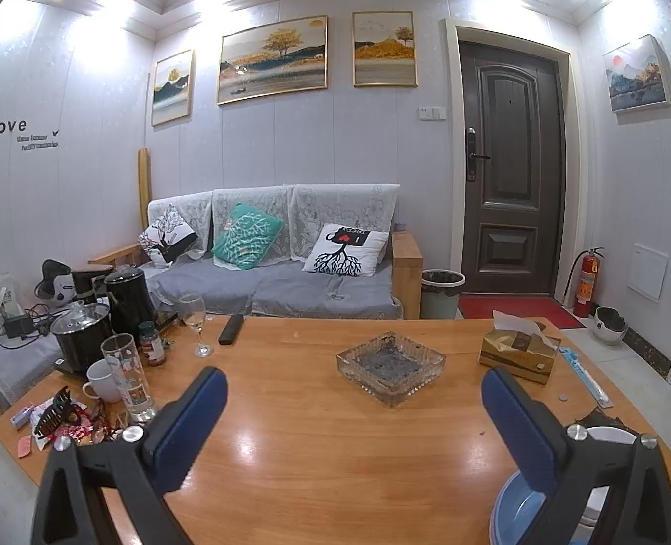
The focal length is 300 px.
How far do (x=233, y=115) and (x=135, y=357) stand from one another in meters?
1.981

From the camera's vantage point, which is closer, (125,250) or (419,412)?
(419,412)

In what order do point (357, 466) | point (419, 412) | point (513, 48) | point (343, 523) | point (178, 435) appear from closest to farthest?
point (178, 435) < point (343, 523) < point (357, 466) < point (419, 412) < point (513, 48)

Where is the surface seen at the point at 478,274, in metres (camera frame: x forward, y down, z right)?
(2.139, 0.009, 1.103)

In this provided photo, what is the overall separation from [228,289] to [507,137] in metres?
2.134

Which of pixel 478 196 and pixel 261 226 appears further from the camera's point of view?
pixel 478 196

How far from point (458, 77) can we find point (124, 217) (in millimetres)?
2627

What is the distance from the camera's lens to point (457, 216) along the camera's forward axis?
6.038 ft

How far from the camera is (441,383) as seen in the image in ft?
1.688

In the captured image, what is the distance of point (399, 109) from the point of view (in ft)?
5.589

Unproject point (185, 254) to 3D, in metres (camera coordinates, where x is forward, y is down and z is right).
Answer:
(1.979, -0.137, -1.081)

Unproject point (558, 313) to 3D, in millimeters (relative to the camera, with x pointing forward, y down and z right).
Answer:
(1749, 297, 1632)

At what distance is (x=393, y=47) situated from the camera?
155.8cm

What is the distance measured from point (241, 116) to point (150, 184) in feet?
3.251

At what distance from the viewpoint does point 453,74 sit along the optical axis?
61.35 inches

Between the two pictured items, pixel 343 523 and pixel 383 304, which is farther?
pixel 383 304

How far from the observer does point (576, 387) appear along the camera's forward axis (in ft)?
1.382

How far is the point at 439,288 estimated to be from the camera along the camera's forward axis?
1552 millimetres

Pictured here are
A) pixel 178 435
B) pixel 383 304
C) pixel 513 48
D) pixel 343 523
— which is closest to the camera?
pixel 178 435

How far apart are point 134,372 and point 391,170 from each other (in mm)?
1785

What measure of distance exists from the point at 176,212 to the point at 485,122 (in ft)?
7.709

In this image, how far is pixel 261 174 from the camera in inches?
77.08

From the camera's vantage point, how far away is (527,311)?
1.841 m
